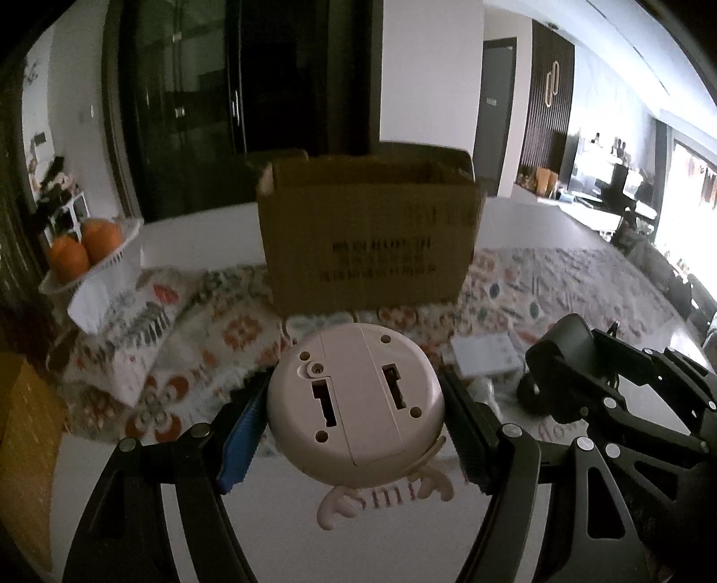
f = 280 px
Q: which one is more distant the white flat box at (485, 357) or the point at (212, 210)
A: point at (212, 210)
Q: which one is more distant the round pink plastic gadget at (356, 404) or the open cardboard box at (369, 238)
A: open cardboard box
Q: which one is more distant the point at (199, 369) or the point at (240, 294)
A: point at (240, 294)
